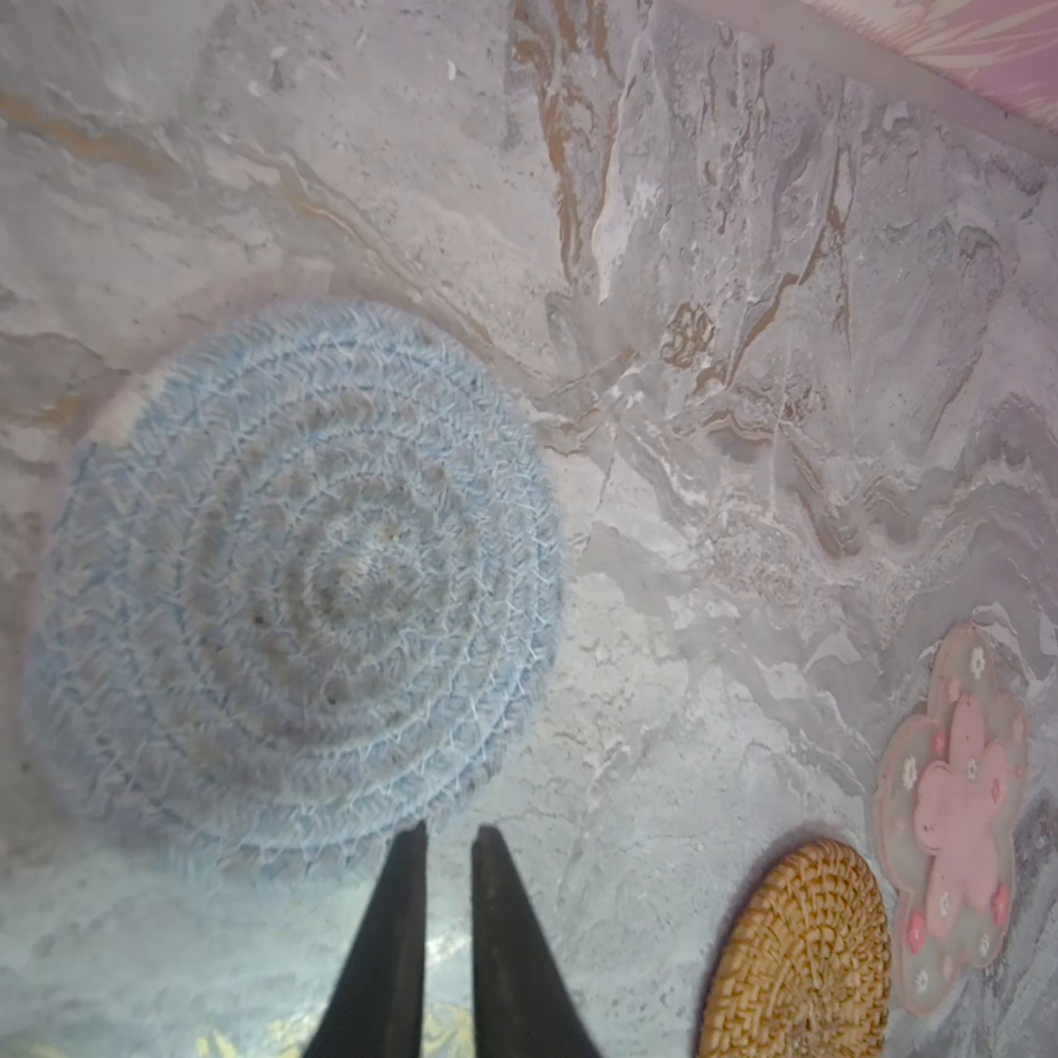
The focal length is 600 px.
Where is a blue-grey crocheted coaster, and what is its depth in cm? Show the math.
Location: (293, 587)
Endpoints: (49, 534), (558, 636)
Apparent size = √((558 - 49)² + (636 - 534)²) = 519 px
Actual size ≈ 10.2 cm
Depth = focal length × actual size / apparent size = 600 × 10.2 / 519 = 11.8 cm
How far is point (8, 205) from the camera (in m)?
0.09
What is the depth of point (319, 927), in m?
0.12
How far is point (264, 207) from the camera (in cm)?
11.2
